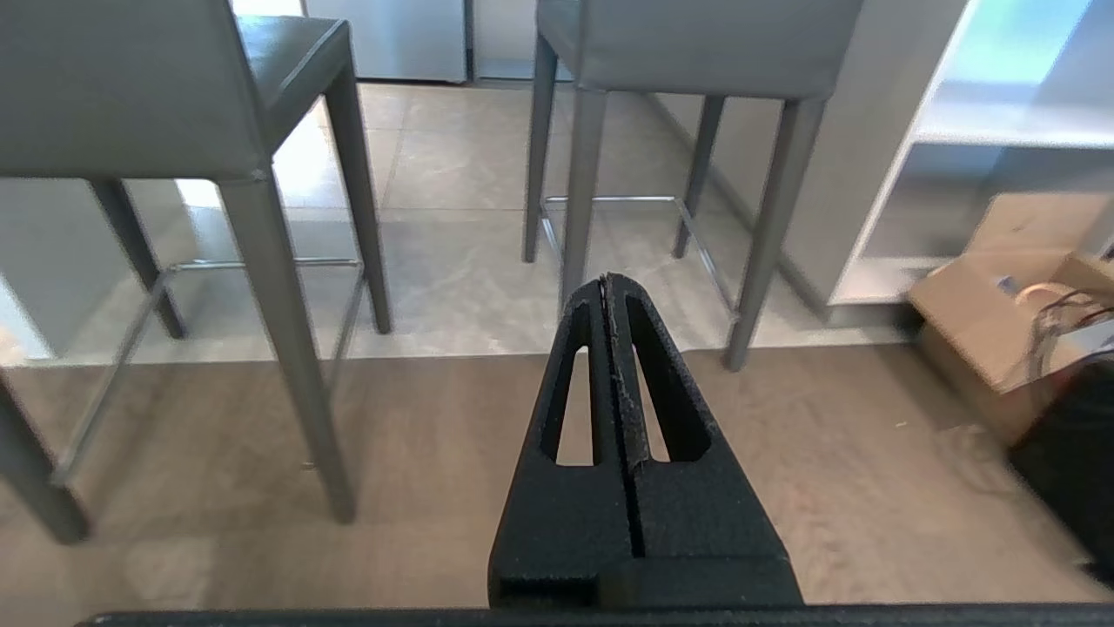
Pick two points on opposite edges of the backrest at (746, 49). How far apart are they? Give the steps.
Actual span ≈ 37.0 cm
Endpoints: (580, 49), (845, 49)
Apparent span = 845 - 580 = 265 px
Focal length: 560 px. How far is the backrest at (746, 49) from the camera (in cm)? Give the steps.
Depth = focal length × actual span / apparent span = 560 × 37.0 / 265 = 78.2 cm
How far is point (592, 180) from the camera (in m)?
0.85
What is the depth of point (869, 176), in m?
1.04
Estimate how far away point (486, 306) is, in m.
1.24
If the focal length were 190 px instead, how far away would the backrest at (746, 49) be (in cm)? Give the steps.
Depth = focal length × actual span / apparent span = 190 × 37.0 / 265 = 26.5 cm
